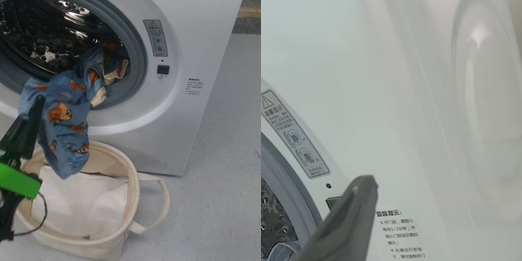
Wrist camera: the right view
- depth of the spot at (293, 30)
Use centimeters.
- 27.3 centimeters
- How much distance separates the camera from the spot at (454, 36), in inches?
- 14.1 inches
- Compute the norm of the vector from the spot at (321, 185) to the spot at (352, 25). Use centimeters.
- 15.5 centimeters
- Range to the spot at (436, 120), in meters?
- 0.304 meters
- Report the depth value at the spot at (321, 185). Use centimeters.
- 34.8 centimeters
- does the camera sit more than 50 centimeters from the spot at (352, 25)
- No
